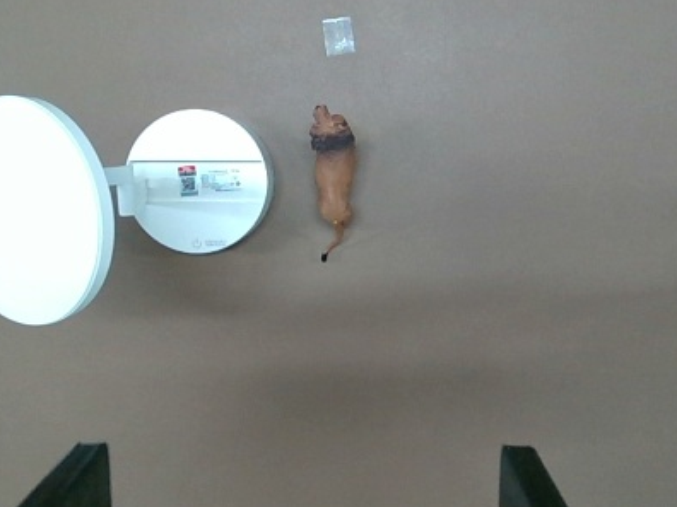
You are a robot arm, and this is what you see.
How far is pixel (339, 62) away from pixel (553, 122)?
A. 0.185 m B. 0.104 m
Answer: A
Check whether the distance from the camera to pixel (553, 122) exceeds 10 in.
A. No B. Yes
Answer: B
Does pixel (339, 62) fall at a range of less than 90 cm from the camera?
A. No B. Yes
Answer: B
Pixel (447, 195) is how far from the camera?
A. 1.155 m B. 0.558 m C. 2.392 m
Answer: B
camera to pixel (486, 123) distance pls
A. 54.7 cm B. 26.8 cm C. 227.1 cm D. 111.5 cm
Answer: A
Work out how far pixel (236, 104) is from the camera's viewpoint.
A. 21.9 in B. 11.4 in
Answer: A
